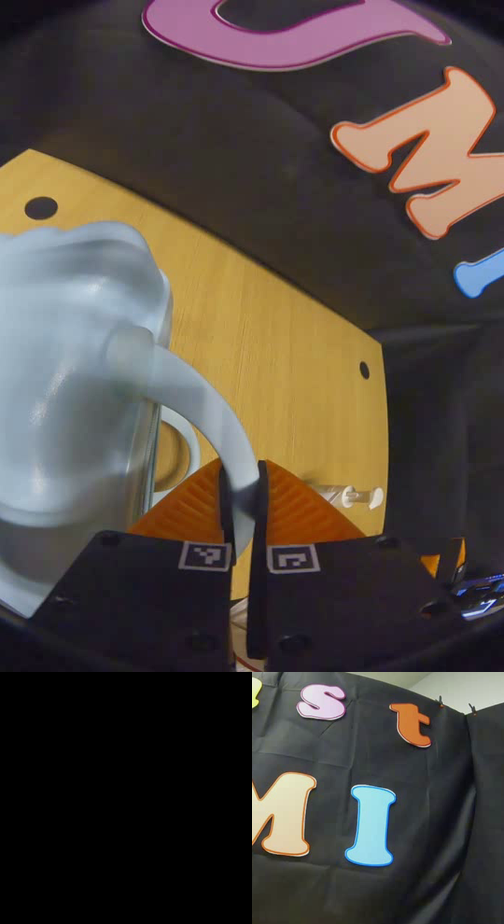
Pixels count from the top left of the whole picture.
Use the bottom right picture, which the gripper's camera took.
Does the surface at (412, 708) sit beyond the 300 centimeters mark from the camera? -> No.
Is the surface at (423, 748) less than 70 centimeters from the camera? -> No.
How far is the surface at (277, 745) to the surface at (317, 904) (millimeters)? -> ~662 millimeters.
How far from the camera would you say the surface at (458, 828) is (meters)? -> ~0.989 meters.
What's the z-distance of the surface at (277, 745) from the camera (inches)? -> ~31.9 inches.
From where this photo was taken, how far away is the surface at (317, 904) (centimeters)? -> ~66.6 centimeters.
